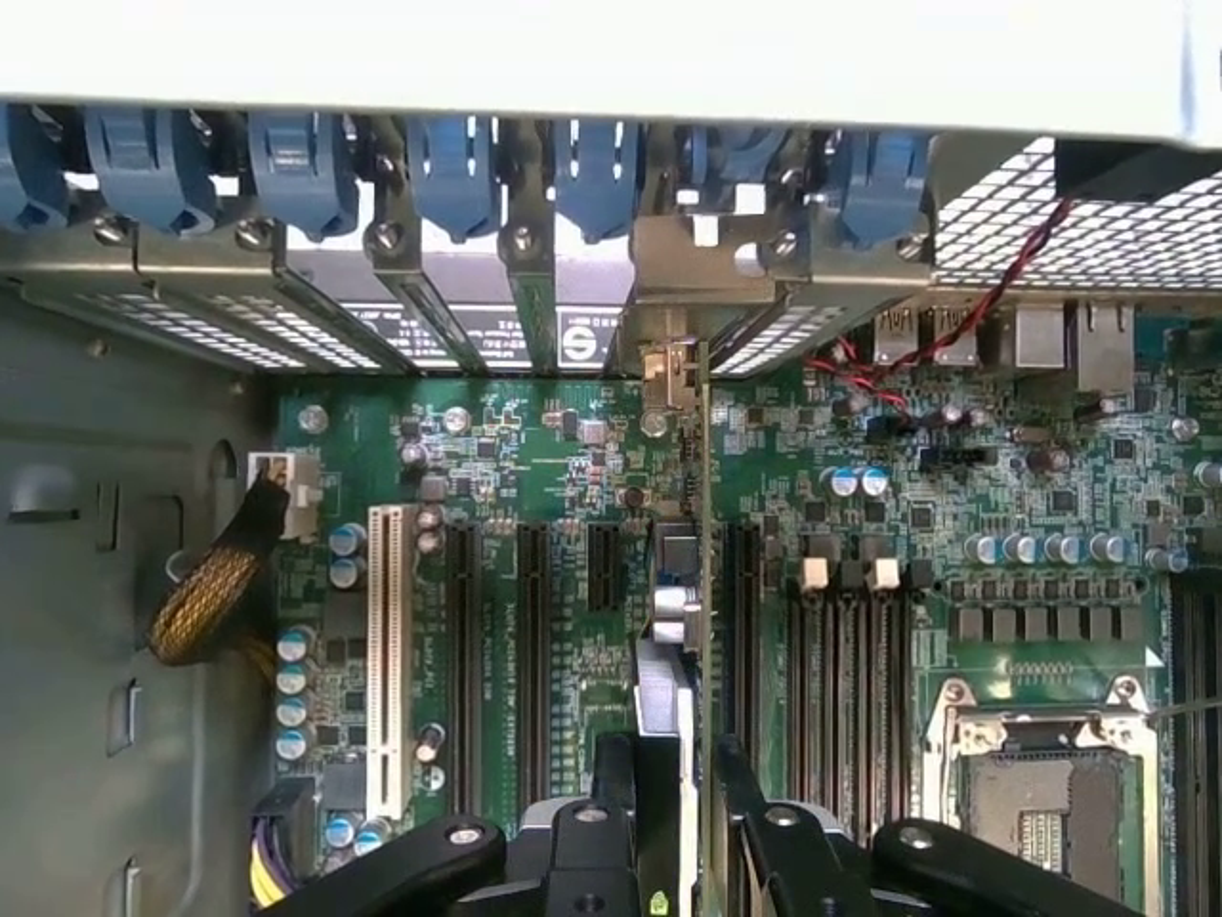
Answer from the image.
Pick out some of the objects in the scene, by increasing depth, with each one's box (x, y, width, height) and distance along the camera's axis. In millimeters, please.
1. blue plastic clip: [84, 107, 132, 128], 98 mm
2. blue plastic clip: [248, 111, 111, 132], 98 mm
3. blue plastic clip: [407, 117, 93, 126], 101 mm
4. blue plastic clip: [554, 120, 86, 125], 103 mm
5. blue plastic clip: [829, 130, 101, 118], 104 mm
6. white PCI slot: [367, 506, 49, 314], 209 mm
7. black memory slot: [445, 522, 38, 292], 216 mm
8. black memory slot: [516, 523, 36, 289], 217 mm
9. black memory slot: [722, 523, 40, 241], 220 mm
10. blue capacitor: [821, 468, 38, 31], 222 mm
11. black memory slot: [586, 522, 38, 91], 222 mm
12. red wire: [806, 199, 267, 210], 223 mm
13. black memory slot: [882, 592, 31, 229], 224 mm
14. black memory slot: [787, 581, 28, 219], 226 mm
15. green motherboard: [277, 363, 945, 550], 230 mm

